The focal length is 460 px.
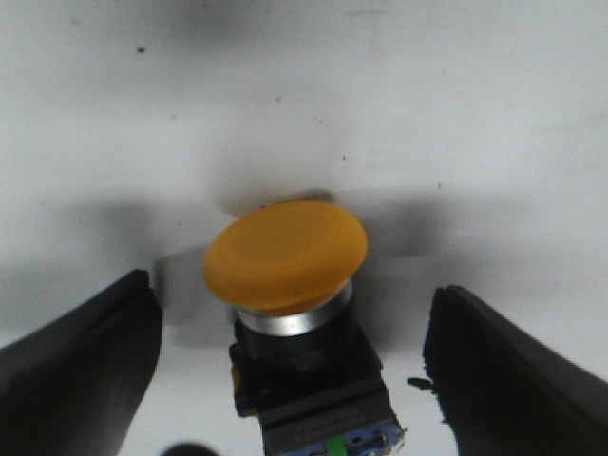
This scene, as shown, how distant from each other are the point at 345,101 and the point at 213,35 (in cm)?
3.6

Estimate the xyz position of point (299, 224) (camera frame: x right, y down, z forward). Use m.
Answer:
(-0.001, 0.004, 0.106)

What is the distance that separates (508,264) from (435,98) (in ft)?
0.196

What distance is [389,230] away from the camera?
0.440 feet

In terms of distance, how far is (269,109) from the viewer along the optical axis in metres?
0.116

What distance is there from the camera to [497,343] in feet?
0.282

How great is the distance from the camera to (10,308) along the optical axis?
0.119 meters

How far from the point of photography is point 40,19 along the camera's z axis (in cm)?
9.9

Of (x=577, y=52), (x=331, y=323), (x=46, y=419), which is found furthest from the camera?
(x=577, y=52)

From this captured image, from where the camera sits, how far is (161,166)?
0.115 metres

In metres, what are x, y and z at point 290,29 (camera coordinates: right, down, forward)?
(-0.003, -0.042, 0.110)

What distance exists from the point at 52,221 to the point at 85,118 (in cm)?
2.7

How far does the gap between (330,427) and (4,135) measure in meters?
0.099

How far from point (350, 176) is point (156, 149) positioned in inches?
1.98

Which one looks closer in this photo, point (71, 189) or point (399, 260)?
point (71, 189)

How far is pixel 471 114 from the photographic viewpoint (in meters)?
0.127

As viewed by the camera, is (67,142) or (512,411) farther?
(67,142)

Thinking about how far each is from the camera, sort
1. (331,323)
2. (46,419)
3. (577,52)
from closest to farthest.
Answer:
(46,419)
(331,323)
(577,52)

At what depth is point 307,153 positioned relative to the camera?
0.398 feet

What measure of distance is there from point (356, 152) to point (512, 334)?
0.194ft

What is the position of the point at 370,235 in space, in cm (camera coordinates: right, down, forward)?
(1.9, 0.8, 13.4)

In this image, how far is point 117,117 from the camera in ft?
0.358

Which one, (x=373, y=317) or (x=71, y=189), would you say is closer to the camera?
(x=71, y=189)
